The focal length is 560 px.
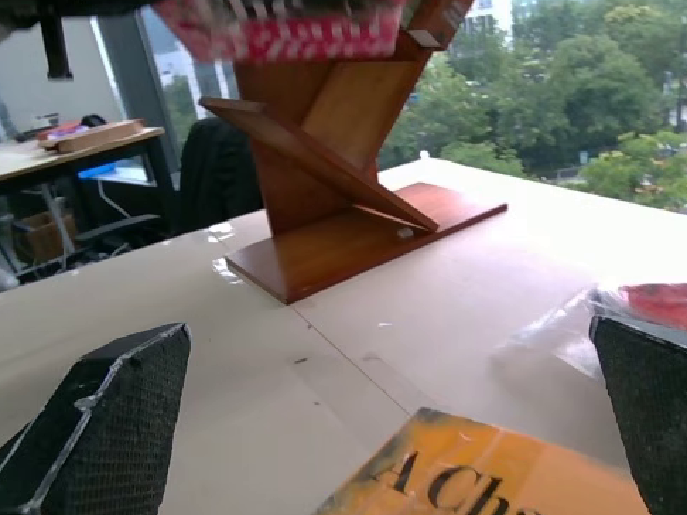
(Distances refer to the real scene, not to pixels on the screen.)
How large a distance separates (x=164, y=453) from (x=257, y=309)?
1.461ft

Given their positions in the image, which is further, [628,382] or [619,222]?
[619,222]

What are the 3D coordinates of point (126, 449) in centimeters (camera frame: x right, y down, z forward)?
(-2.9, 2.6, 7.3)

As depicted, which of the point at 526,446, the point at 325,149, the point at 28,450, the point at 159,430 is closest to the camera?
the point at 28,450

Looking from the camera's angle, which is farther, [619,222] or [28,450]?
[619,222]

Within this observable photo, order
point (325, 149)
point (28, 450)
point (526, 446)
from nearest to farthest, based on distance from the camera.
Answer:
point (28, 450) < point (526, 446) < point (325, 149)

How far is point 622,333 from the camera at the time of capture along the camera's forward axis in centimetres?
9.1

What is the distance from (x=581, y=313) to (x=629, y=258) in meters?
0.11

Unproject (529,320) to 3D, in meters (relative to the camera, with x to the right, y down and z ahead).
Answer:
(0.141, 0.048, 0.421)

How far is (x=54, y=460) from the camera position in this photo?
2.37 inches

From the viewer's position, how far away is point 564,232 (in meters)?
0.56

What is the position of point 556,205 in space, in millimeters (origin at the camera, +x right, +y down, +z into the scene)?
(239, -58, 629)

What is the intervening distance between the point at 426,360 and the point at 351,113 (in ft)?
1.00

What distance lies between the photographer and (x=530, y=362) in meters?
0.37

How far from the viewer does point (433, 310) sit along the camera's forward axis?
463 millimetres

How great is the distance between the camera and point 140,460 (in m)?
0.08

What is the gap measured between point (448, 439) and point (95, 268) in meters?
0.59

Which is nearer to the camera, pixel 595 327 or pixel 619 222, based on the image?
pixel 595 327

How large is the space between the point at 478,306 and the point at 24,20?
0.38 metres

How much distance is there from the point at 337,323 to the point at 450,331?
9.8cm

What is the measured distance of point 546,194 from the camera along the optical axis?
66.0 cm

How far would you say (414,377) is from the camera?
0.39 metres

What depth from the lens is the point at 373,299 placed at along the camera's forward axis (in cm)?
50.3
